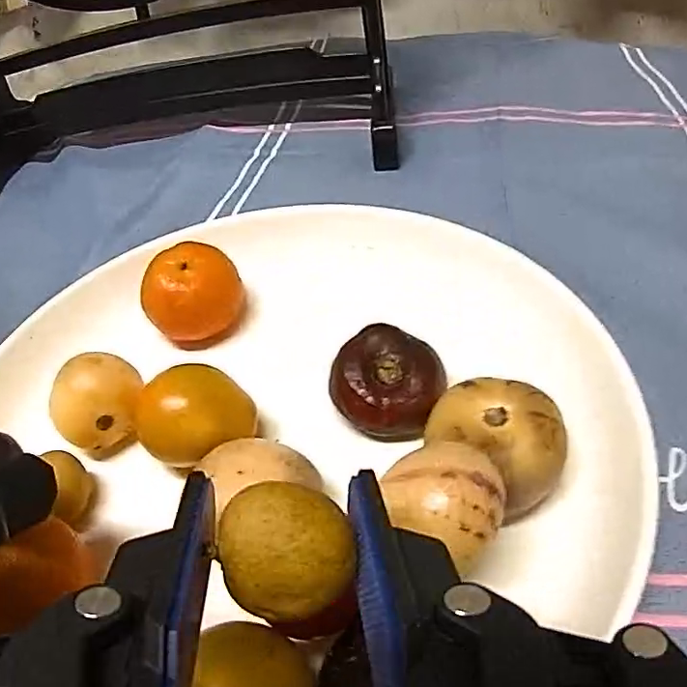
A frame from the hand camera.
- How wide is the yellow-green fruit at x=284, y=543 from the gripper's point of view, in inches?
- Roughly 0.9 inches.
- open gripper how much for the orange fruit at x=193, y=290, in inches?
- Roughly 1.7 inches.
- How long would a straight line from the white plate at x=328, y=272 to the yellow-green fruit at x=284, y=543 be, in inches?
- Roughly 7.1 inches.
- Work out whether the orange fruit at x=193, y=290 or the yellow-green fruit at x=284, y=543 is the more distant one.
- The orange fruit.
